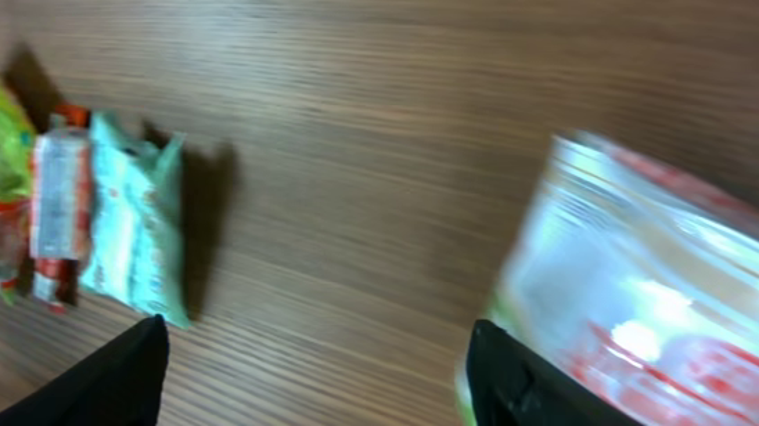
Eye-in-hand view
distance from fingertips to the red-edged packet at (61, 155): 0.22 m.
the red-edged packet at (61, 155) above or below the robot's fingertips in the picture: Above.
